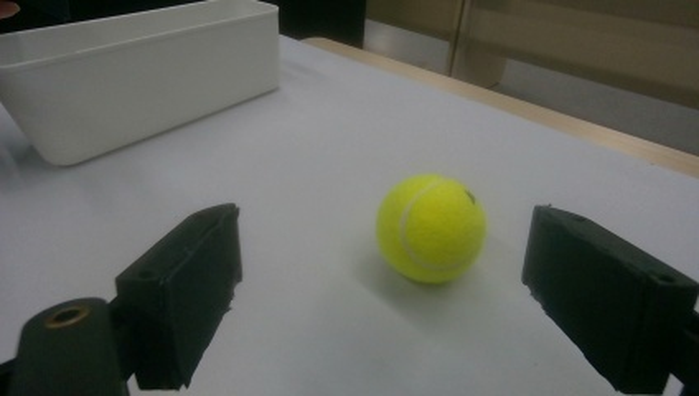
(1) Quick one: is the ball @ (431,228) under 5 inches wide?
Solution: Yes.
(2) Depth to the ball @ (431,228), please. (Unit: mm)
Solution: 196 millimeters.
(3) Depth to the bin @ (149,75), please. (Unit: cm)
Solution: 33.5 centimeters.
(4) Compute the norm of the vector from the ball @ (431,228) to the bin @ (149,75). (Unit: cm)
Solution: 30.2 centimeters.
